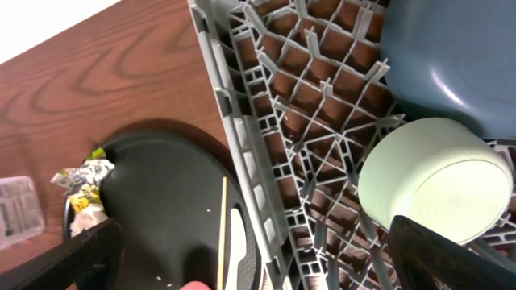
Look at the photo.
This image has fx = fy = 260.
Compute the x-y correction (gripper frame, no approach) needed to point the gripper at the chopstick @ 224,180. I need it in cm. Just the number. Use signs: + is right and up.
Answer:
-5, -13
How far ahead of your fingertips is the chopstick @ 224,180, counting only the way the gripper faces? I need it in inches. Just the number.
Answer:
10
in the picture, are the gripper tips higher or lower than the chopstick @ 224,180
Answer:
lower
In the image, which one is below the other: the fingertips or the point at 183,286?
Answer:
the point at 183,286
